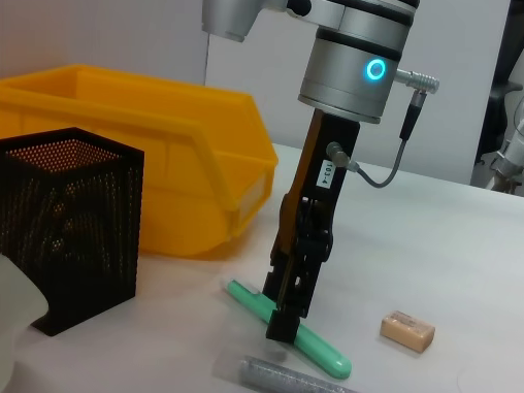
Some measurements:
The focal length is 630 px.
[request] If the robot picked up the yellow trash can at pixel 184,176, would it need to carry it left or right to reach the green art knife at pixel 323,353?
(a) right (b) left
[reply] (a)
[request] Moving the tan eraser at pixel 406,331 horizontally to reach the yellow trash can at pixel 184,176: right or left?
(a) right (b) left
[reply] (b)
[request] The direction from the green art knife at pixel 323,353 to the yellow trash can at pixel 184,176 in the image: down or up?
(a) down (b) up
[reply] (b)
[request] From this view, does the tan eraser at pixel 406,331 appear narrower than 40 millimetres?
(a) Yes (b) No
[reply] (a)
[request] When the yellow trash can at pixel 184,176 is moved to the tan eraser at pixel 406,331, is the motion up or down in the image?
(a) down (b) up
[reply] (a)
